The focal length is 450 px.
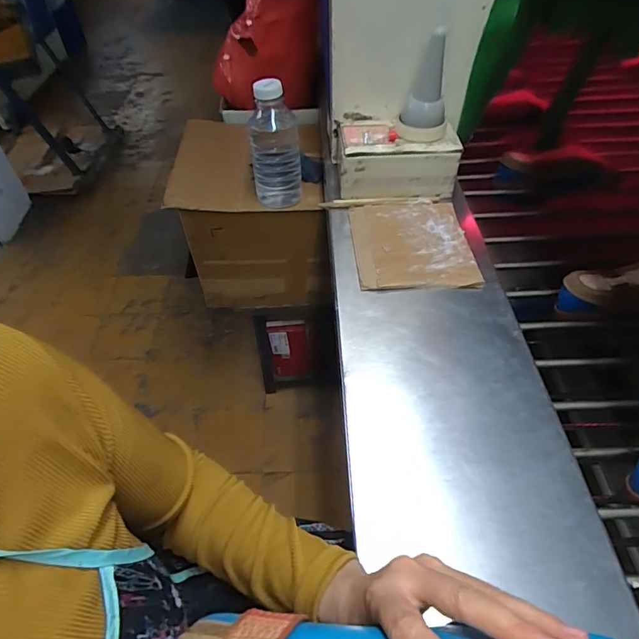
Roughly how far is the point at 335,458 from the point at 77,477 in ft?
3.630

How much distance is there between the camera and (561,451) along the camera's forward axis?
471mm

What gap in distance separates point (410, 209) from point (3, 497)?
26.87 inches

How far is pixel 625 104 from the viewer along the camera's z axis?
1102mm

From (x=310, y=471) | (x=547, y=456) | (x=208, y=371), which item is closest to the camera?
(x=547, y=456)

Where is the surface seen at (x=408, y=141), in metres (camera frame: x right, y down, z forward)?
(0.145, -0.291, 0.735)

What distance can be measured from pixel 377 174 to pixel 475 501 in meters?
0.519

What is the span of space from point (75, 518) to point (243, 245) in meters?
0.805

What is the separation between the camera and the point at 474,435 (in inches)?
18.90

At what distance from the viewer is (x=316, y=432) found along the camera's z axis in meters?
1.336

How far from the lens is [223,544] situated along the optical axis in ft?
1.168

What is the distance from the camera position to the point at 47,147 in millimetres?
2327

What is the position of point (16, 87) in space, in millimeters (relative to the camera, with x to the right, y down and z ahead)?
(-1492, -1145, 2217)

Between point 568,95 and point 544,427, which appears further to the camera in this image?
point 568,95

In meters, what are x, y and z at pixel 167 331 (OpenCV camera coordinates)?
(-0.567, 0.044, 1.679)

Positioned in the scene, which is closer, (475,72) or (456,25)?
(456,25)

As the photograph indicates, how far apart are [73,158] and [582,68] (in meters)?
2.420

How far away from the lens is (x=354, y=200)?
76.4 cm

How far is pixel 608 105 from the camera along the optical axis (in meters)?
1.105

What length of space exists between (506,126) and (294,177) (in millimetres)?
518

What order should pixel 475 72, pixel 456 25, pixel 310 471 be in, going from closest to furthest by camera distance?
pixel 456 25 → pixel 475 72 → pixel 310 471

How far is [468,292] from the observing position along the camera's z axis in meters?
0.627

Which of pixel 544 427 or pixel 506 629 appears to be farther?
pixel 544 427
